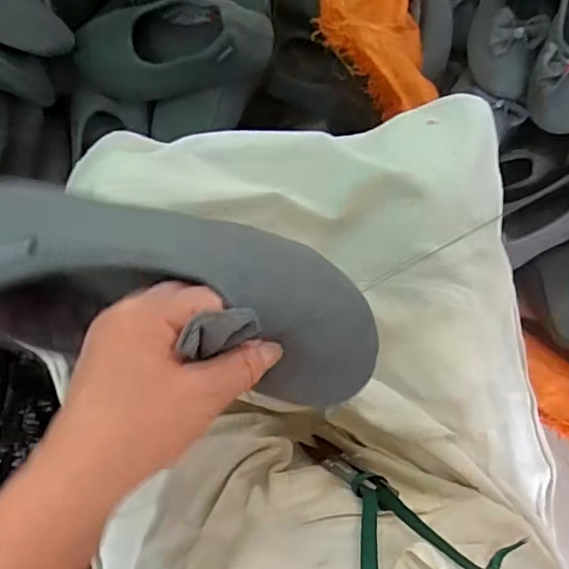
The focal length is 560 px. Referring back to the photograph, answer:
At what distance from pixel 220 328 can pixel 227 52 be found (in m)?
0.48

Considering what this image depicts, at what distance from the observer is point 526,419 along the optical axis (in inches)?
16.80

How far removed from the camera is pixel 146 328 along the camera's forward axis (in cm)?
26.3

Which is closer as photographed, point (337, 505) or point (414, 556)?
point (414, 556)

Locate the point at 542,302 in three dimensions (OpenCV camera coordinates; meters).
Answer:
(0.320, 0.023, 0.664)

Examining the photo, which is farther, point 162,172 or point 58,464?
point 162,172

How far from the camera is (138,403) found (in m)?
0.25

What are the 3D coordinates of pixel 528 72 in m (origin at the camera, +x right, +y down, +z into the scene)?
(0.295, -0.252, 0.680)

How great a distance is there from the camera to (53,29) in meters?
0.74

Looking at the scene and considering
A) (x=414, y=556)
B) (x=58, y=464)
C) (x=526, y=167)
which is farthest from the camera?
(x=526, y=167)

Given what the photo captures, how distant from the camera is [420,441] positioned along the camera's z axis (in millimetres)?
392

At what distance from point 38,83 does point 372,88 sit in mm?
411

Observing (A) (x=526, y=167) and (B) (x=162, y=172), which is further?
(A) (x=526, y=167)

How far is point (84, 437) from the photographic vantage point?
24.8 cm

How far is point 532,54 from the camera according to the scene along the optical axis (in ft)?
2.18

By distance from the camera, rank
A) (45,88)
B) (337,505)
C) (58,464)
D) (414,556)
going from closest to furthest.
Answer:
(58,464) → (414,556) → (337,505) → (45,88)

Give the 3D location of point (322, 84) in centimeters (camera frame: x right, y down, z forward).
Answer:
(5.3, -25.0, 75.4)

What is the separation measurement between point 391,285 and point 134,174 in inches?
7.59

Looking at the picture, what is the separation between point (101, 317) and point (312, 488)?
201mm

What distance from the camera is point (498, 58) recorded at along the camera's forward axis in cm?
69.1

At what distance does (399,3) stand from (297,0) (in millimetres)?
136

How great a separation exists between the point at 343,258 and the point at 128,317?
193 mm

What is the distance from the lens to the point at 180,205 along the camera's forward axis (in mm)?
406
